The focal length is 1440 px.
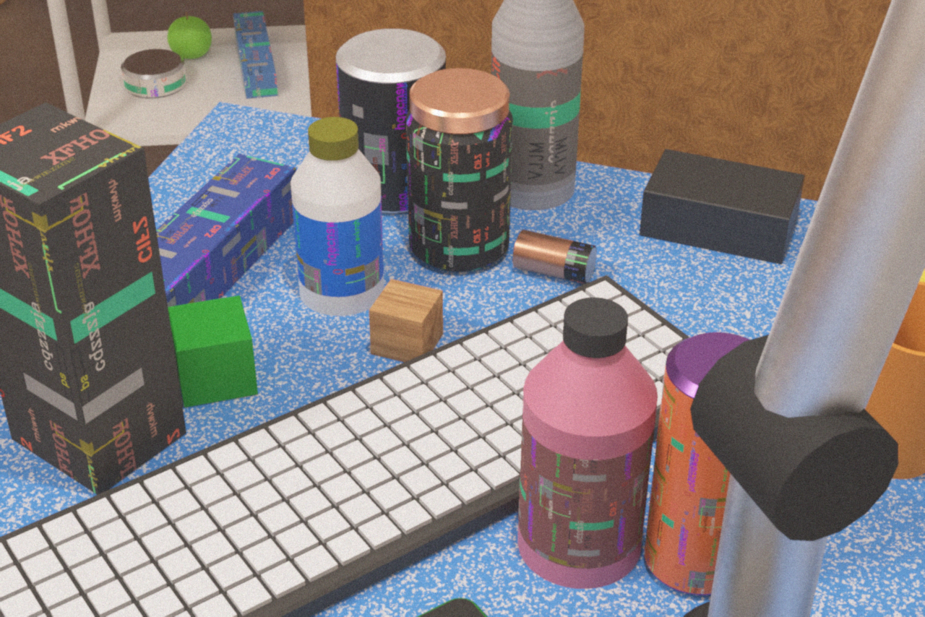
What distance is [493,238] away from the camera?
0.944 m

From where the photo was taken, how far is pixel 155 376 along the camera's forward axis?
78.6cm

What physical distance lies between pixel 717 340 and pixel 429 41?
0.387 meters

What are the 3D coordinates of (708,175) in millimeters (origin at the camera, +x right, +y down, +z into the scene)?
(168, -91, 985)

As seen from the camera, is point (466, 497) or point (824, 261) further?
point (466, 497)

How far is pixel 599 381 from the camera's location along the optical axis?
671 millimetres

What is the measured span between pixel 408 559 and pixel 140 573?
0.442 ft

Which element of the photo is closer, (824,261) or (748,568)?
(824,261)

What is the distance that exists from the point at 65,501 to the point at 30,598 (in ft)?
0.284

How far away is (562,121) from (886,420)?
1.050ft

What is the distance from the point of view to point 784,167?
124.4 centimetres

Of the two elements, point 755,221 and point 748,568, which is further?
point 755,221

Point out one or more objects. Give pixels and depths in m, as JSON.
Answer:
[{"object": "battery", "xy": [554, 256], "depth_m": 0.935}, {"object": "cube", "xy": [405, 321], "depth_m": 0.860}]

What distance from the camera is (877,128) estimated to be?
1.613 feet

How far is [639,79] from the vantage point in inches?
48.75

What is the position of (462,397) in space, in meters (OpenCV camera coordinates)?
(0.000, 0.051, 0.828)

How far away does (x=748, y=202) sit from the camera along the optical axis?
3.141ft

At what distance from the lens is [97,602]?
705 millimetres
